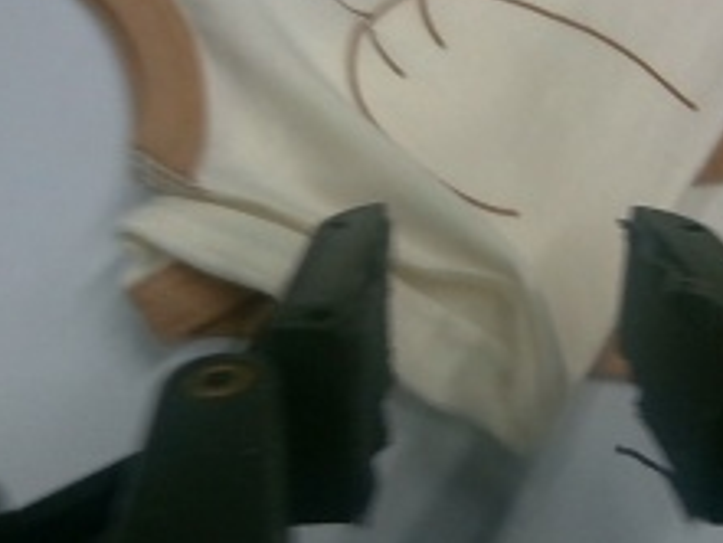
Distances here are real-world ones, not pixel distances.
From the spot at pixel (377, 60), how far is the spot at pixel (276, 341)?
The 3D distance between the spot at pixel (377, 60) and the spot at pixel (276, 341) comes to 9.7 cm.
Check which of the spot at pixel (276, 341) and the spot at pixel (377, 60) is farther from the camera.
When the spot at pixel (276, 341) and the spot at pixel (377, 60) are compared by camera distance, the farther is the spot at pixel (377, 60).
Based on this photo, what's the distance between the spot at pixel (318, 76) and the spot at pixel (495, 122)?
The vector from the spot at pixel (318, 76) to the spot at pixel (495, 122) has a length of 3.9 cm.
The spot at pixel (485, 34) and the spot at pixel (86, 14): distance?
The straight-line distance between the spot at pixel (485, 34) and the spot at pixel (86, 14) is 9.0 cm.
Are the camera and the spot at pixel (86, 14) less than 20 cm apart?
Yes
